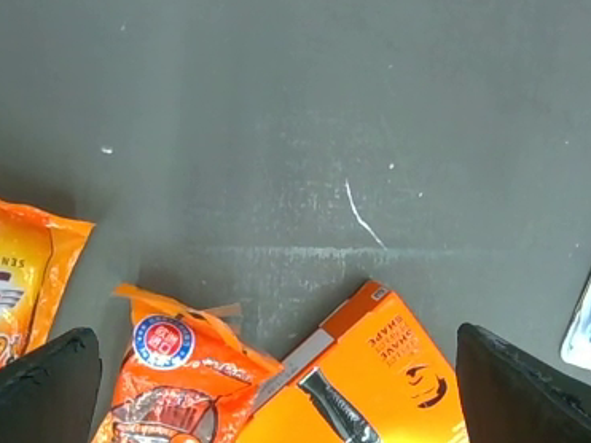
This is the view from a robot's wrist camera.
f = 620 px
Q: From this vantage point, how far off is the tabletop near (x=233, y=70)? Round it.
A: 27 centimetres
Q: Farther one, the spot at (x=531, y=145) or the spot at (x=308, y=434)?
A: the spot at (x=531, y=145)
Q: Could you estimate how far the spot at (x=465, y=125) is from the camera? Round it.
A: 31 centimetres
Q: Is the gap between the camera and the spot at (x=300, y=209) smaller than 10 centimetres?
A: no
